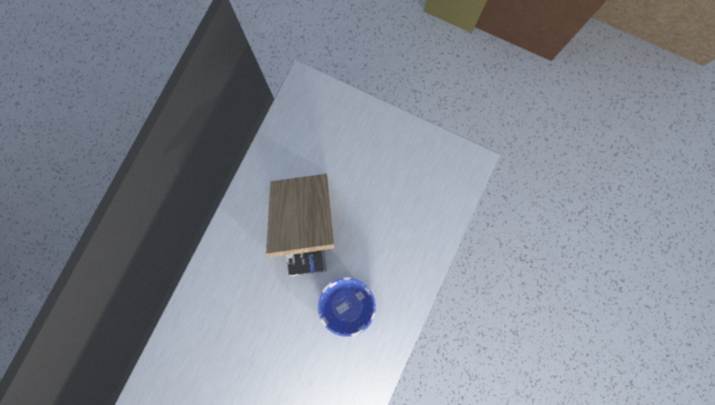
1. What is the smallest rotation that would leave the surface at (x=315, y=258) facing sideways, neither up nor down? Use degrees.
90
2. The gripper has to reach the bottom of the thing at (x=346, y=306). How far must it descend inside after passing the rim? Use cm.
5
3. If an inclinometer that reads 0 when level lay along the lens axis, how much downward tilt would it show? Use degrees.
82
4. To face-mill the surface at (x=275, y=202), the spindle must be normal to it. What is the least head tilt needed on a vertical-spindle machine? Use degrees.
44
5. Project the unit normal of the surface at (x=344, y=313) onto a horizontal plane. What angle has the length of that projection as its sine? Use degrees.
0
